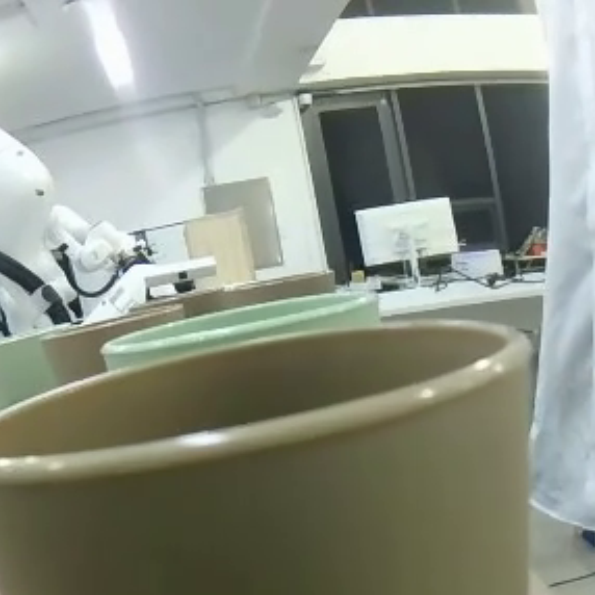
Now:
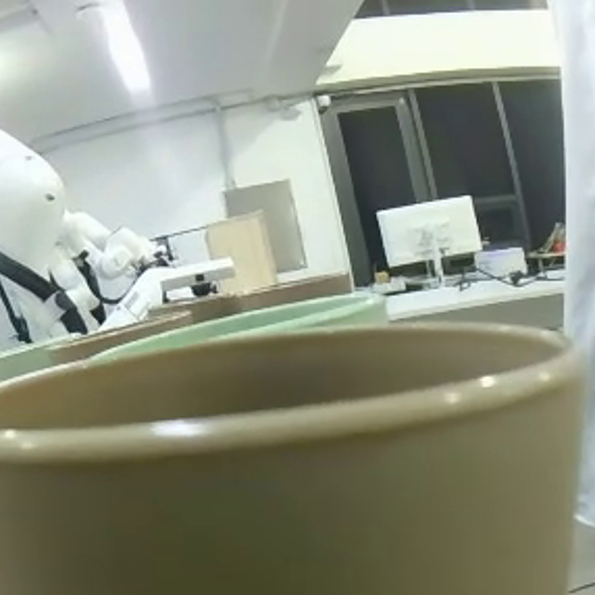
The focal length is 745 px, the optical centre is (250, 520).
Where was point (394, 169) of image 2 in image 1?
[373, 169]
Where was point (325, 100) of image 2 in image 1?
[307, 99]
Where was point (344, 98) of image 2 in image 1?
[325, 97]
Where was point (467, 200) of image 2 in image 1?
[445, 202]
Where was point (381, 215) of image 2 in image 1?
[360, 214]
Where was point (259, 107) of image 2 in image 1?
[240, 104]
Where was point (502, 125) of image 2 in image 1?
[483, 128]
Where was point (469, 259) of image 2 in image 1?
[445, 259]
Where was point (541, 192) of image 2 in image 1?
[520, 195]
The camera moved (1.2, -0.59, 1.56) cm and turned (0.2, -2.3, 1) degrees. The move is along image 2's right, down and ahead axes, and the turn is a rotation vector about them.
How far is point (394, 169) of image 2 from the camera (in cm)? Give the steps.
Same point in image 1: (373, 169)
Lens distortion: too large to triangulate
Depth by eye ≈ 567.3 cm
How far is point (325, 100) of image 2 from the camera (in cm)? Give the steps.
Same point in image 1: (307, 99)
Lens distortion: too large to triangulate
Depth by eye ≈ 544.4 cm
